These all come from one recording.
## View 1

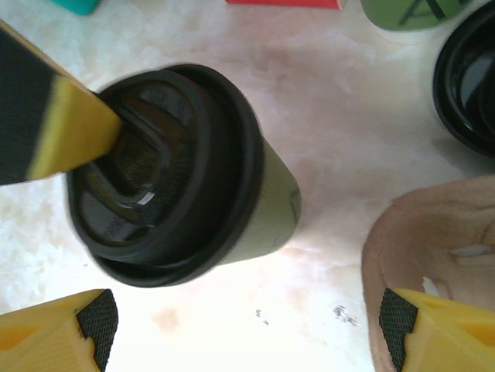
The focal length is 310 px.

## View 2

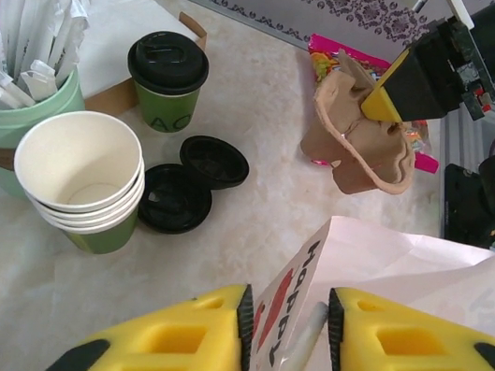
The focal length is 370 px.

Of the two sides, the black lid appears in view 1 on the right.
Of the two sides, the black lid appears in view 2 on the left.
